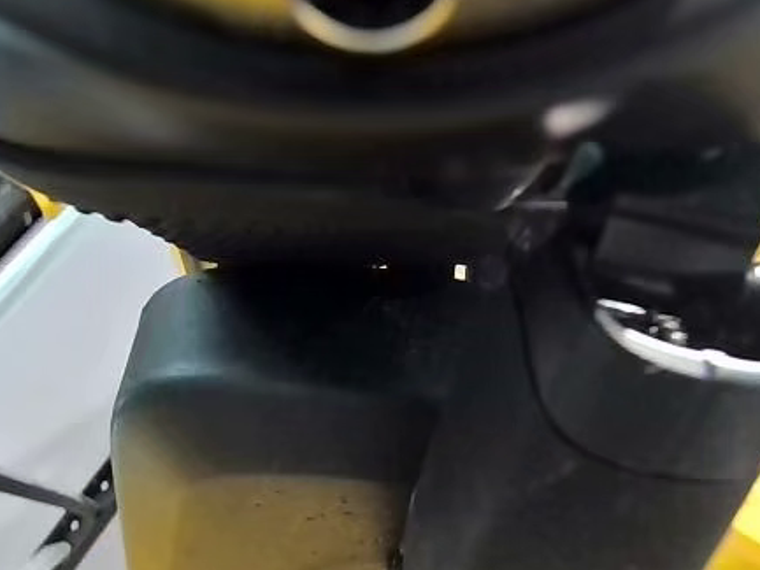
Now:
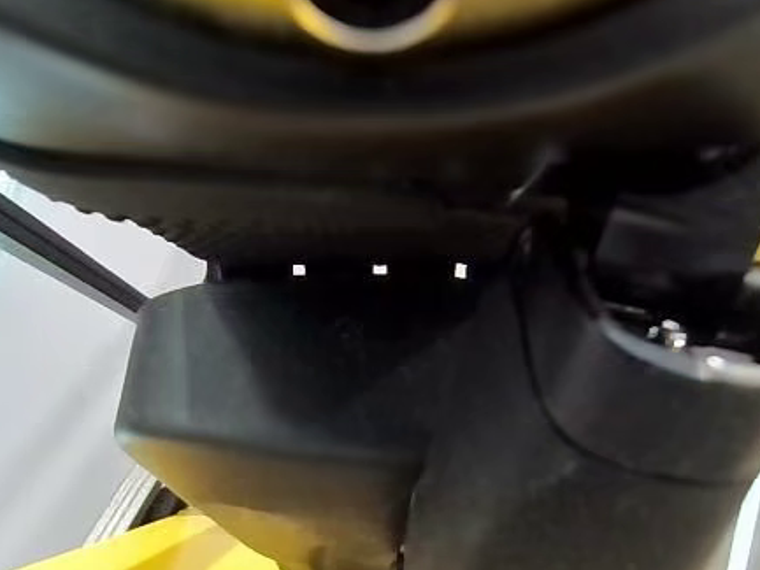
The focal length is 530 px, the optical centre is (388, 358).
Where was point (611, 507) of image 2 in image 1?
on the gripper
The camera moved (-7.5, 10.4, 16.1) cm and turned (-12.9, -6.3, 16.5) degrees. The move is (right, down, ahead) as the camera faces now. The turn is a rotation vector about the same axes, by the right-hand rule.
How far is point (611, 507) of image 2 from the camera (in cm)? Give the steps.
In image 1: it moves with the camera, so can't triangulate
Depth ≈ 6.8 cm
